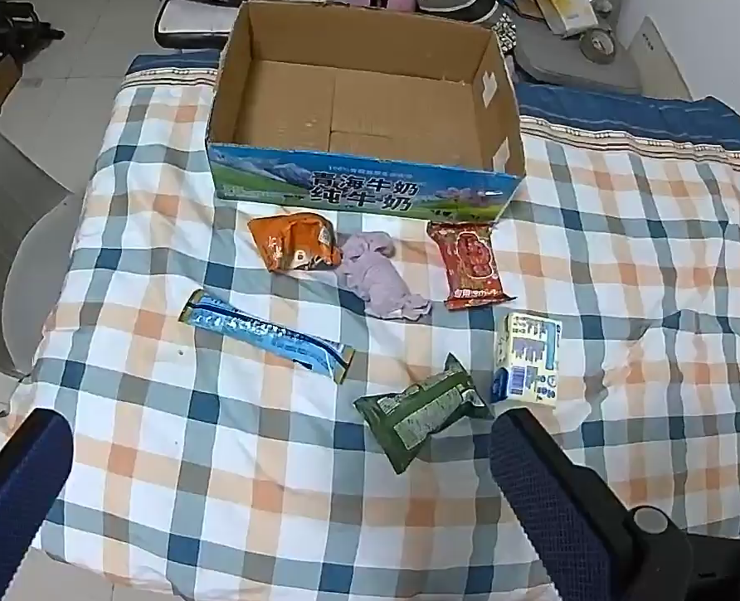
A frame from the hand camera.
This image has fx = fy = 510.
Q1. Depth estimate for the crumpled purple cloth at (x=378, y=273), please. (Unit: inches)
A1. Approx. 22.0 inches

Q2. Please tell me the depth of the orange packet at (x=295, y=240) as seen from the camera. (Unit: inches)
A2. Approx. 22.0 inches

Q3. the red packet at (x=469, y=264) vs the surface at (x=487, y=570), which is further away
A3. The red packet at (x=469, y=264)

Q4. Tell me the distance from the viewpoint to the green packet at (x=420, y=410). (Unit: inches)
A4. Approx. 19.2 inches

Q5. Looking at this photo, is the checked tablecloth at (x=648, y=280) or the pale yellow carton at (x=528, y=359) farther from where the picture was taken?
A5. The checked tablecloth

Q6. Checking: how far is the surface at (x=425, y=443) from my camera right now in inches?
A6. Approx. 19.3 inches

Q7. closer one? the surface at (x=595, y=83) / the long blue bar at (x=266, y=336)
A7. The long blue bar at (x=266, y=336)

